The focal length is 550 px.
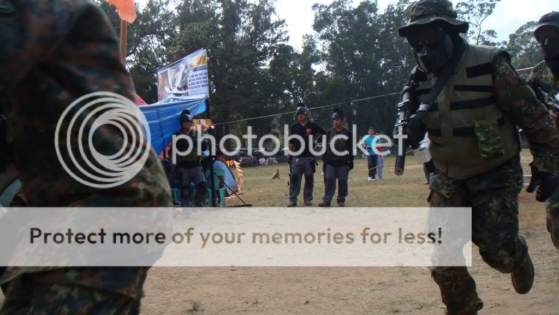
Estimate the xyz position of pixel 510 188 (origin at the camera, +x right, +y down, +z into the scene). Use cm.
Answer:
(144, 19, 344)

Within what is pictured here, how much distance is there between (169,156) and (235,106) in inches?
1543

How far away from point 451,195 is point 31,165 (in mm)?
2631

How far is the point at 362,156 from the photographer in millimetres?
43594

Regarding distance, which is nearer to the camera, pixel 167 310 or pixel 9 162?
pixel 9 162

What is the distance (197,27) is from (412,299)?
154ft

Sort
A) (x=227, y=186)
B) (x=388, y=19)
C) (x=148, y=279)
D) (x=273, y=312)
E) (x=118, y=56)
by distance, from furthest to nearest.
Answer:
(x=388, y=19), (x=227, y=186), (x=148, y=279), (x=273, y=312), (x=118, y=56)

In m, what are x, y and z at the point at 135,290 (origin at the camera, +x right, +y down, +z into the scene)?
(-0.43, 0.40, 1.66)

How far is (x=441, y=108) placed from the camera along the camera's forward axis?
11.7 feet

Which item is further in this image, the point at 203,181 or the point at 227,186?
the point at 227,186

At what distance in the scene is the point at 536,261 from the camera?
553 centimetres

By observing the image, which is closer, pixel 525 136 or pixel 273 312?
pixel 525 136

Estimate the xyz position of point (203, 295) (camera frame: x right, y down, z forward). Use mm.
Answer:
(-646, 1165, 4672)

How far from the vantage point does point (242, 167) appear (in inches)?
1464

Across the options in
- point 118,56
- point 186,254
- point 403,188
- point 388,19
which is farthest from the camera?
point 388,19

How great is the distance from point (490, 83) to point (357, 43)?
63.2 metres

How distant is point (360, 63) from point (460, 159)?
6227 centimetres

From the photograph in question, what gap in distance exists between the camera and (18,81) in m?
1.52

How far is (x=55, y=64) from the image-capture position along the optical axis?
5.35 ft

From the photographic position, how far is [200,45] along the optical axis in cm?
4803

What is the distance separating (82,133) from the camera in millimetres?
1688

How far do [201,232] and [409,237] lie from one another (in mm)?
2954

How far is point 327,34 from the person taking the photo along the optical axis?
68.6 m
